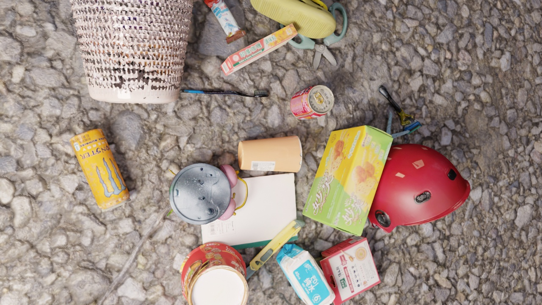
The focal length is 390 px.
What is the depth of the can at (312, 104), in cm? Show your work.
Opposite edges: (290, 102), (334, 102)
Actual size across the line of sight ≈ 9.4 cm
Apparent size = 334 − 290 = 44 px
Distance = focal length × actual size ÷ apparent size = 390 × 9.4 ÷ 44 = 83.3 cm
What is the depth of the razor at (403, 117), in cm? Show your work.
Opposite edges: (378, 87), (419, 128)
Actual size across the line of sight ≈ 13.9 cm
Apparent size = √((419 − 378)² + (128 − 87)²) = 58 px
Distance = focal length × actual size ÷ apparent size = 390 × 13.9 ÷ 58 = 93.5 cm
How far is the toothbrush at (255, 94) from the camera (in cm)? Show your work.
Opposite edges: (180, 92), (268, 93)
Actual size across the line of sight ≈ 18.4 cm
Apparent size = √((268 − 180)² + (93 − 92)²) = 88 px
Distance = focal length × actual size ÷ apparent size = 390 × 18.4 ÷ 88 = 81.5 cm
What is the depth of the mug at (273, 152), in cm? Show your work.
Opposite edges: (237, 154), (302, 154)
Actual size across the line of sight ≈ 13.4 cm
Apparent size = 302 − 237 = 65 px
Distance = focal length × actual size ÷ apparent size = 390 × 13.4 ÷ 65 = 80.4 cm
